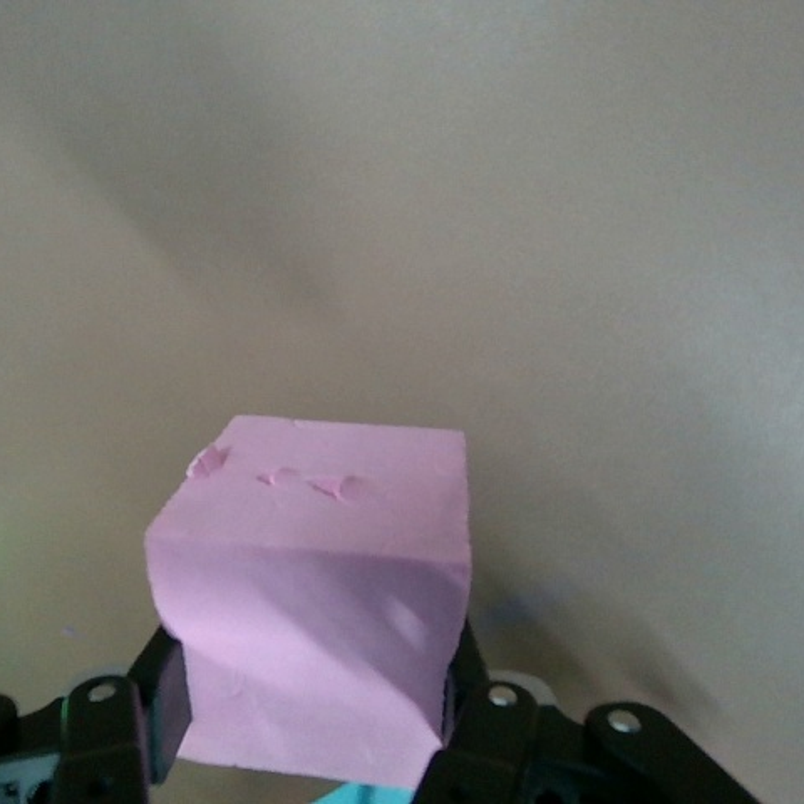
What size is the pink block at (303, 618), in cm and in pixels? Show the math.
True span ≈ 7.9 cm
Edge pixels: (292, 772), (317, 423)
Span in pixels = √((317 − 292)² + (772 − 423)²) = 350 px
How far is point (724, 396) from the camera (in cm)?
31.2
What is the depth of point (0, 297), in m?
0.378
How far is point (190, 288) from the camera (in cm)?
35.0
